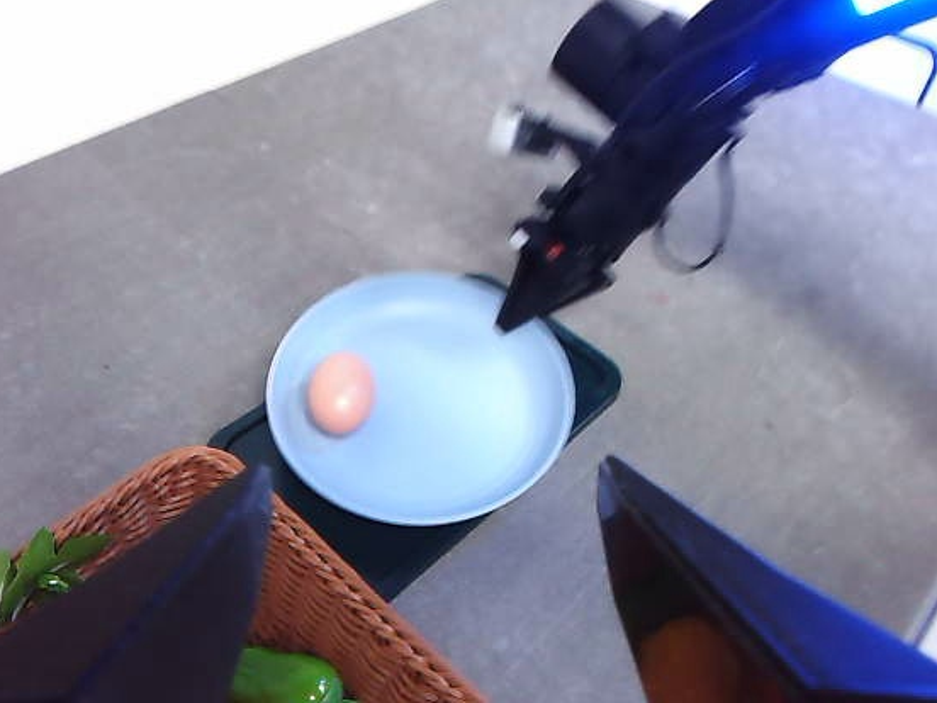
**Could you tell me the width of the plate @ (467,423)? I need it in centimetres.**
21.3 cm

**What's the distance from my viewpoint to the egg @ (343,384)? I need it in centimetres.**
52.3 cm

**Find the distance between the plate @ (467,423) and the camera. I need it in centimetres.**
54.2 cm

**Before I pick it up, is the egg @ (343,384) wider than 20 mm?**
Yes

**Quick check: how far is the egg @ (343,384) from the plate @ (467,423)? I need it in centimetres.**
9.2 cm

